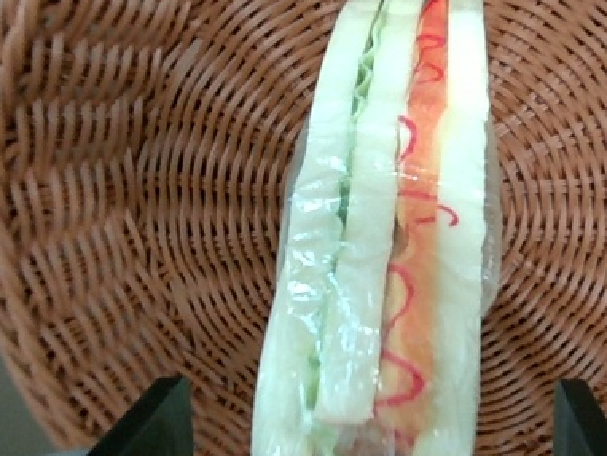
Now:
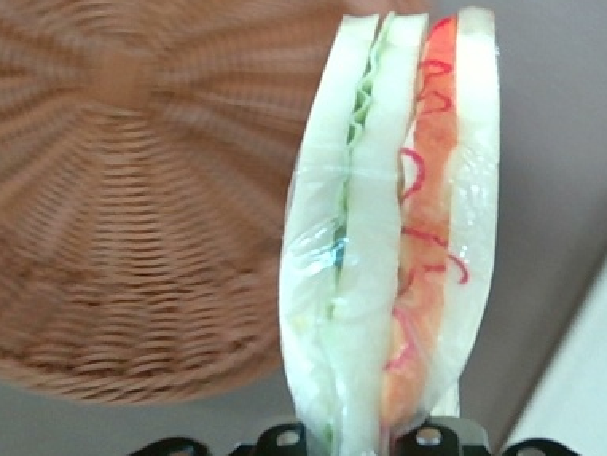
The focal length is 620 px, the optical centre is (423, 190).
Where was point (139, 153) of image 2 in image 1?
hidden
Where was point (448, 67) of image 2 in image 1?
moved
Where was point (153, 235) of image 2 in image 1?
hidden
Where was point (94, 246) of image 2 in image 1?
hidden
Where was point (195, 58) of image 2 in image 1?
[515, 206]
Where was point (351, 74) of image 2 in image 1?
moved
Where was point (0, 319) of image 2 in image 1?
hidden
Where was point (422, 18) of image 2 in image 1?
moved
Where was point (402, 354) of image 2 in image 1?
moved
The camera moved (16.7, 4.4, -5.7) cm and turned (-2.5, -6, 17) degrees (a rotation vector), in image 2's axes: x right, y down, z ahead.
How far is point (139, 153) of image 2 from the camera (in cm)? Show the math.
Match in image 1: hidden, so can't triangulate
Estimated depth ~ 30.4 cm
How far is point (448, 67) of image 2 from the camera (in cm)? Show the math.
Match in image 1: it moved, so can't triangulate
Estimated depth ~ 17.3 cm
